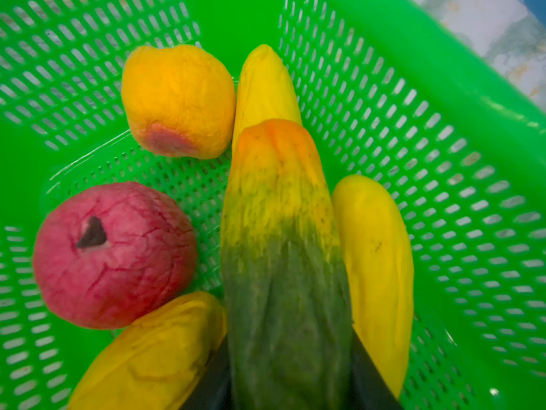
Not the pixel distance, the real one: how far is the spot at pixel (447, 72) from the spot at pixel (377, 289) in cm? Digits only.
9.3
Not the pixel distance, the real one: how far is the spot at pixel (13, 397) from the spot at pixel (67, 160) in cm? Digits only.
13.5
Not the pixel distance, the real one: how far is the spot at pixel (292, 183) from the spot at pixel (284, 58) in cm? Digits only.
12.4
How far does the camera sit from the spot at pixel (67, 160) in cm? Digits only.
18.0
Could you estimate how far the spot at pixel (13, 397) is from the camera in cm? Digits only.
11.6
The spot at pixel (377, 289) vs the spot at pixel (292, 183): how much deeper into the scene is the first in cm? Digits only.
2.7
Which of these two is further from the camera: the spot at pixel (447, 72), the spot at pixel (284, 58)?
spot at pixel (284, 58)
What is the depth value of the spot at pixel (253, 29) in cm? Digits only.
16.4
